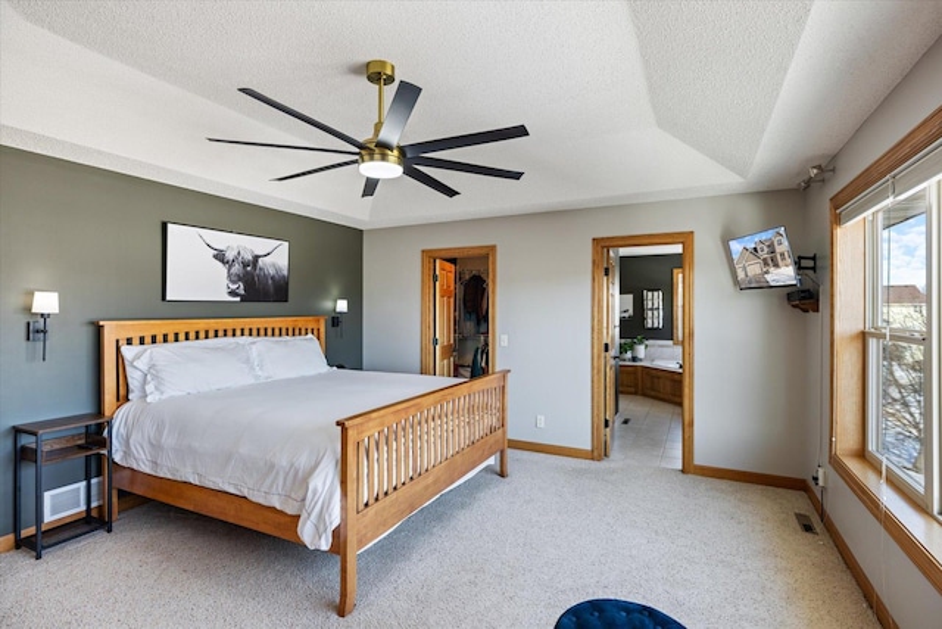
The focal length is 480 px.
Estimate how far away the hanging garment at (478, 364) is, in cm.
651.8
